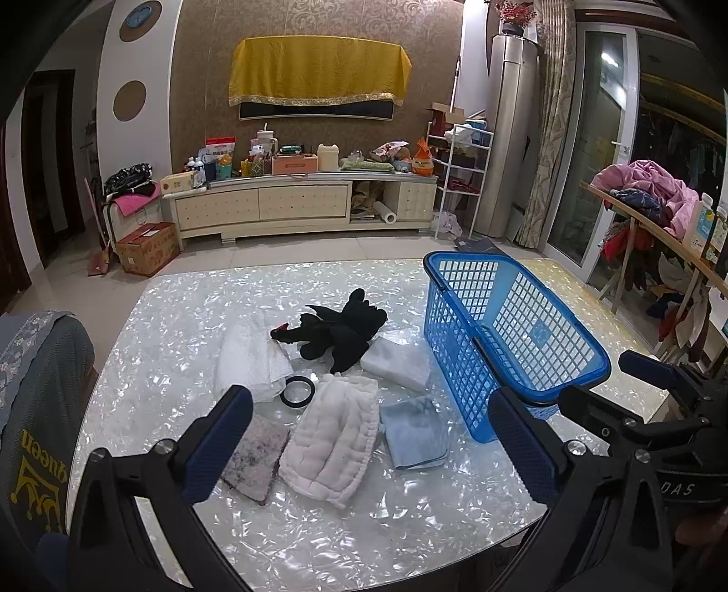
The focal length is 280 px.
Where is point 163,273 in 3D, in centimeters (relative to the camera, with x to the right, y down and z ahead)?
(-118.6, -17.6, 128.7)

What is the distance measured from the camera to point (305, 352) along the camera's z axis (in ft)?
1.265

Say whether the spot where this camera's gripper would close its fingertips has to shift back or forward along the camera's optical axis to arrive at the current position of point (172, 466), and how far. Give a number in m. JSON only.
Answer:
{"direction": "back", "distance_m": 0.076}

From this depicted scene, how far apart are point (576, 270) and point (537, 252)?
0.392m

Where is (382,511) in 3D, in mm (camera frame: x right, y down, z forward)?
(15, 215, 231)

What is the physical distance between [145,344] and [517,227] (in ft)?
7.905

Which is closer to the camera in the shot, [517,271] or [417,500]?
[417,500]

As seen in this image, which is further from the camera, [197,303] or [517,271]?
[197,303]

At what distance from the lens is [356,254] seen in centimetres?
160.6

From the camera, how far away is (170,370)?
33.6 cm

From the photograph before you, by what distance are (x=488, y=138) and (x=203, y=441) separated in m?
2.091

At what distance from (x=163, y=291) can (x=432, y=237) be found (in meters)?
1.754

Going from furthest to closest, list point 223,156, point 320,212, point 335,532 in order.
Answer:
point 320,212
point 223,156
point 335,532

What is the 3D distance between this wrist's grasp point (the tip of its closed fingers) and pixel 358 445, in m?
0.189

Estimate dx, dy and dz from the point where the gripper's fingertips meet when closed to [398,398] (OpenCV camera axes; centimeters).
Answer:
(4.0, 8.9, 22.3)

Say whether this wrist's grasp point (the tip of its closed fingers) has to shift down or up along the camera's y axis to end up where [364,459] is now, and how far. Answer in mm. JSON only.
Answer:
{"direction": "down", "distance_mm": 132}

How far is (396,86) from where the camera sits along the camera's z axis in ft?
4.883

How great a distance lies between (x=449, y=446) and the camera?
29.6cm

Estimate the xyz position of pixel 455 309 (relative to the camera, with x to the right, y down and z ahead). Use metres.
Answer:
(0.099, 0.006, 0.305)

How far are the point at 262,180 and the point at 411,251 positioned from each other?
1.003 metres

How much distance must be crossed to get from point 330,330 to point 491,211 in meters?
1.964

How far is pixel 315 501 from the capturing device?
0.768ft

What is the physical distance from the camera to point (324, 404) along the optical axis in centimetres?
30.9

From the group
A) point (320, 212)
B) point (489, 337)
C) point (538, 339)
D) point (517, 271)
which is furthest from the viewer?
point (320, 212)

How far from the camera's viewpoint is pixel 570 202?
175.1 cm

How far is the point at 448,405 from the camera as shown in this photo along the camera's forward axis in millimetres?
346

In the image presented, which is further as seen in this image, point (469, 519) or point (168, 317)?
point (168, 317)
